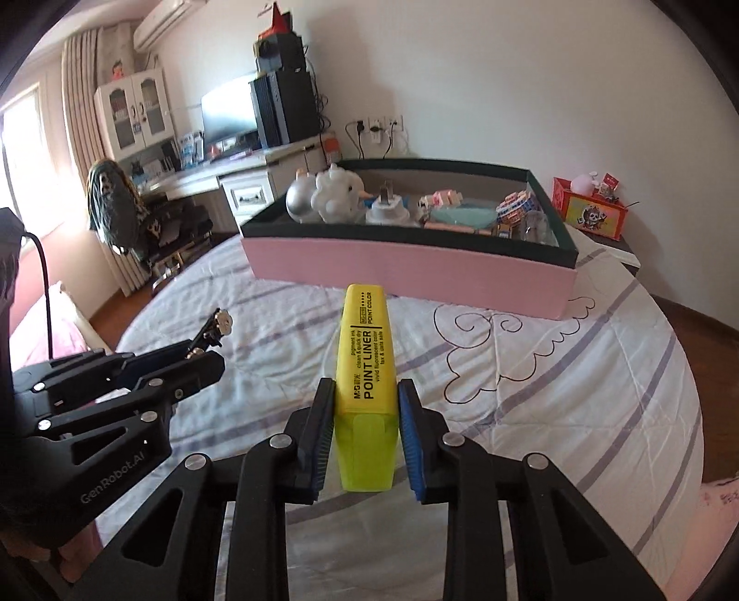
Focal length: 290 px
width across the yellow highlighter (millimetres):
22
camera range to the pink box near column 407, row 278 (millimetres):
210
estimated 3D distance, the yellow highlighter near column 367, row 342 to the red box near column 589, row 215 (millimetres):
1251
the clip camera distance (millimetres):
158
